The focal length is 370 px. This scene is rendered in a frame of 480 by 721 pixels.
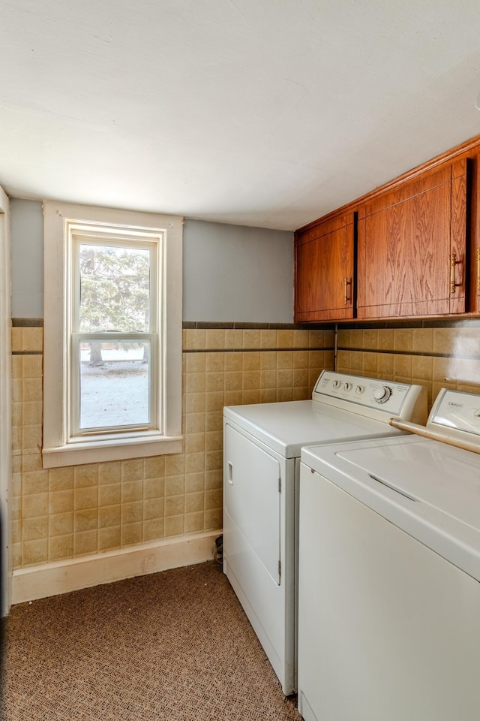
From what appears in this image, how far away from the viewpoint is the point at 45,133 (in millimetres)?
1318

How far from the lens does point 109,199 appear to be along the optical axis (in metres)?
1.96

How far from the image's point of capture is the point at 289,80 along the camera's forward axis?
103 centimetres

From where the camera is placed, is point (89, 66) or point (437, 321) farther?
point (437, 321)

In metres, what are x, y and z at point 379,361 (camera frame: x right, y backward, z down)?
(0.85, -2.27, 0.01)

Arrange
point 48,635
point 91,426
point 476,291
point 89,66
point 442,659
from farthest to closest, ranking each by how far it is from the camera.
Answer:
point 91,426 > point 48,635 > point 476,291 > point 89,66 > point 442,659

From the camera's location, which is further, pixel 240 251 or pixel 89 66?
pixel 240 251

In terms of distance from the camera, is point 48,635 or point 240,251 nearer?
point 48,635

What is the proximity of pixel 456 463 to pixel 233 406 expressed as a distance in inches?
48.5

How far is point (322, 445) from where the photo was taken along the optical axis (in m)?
1.46

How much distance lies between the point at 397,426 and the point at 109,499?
163 cm

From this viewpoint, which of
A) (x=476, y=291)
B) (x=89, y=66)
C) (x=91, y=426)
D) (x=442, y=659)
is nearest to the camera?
(x=442, y=659)

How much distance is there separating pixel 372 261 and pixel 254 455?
3.58 ft

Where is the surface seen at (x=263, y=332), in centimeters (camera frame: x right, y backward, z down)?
(16, -246, -19)

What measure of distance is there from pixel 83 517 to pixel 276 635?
121 cm

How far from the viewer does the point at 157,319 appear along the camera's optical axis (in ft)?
7.48

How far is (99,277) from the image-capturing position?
2.18 metres

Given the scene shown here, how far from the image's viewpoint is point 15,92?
1.10 metres

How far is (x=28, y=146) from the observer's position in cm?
141

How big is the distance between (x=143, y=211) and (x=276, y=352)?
1192 mm

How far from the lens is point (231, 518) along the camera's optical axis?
2066 millimetres

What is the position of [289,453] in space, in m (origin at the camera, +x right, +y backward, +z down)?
(0.19, -1.46, 0.36)

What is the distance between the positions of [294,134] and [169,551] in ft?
7.48
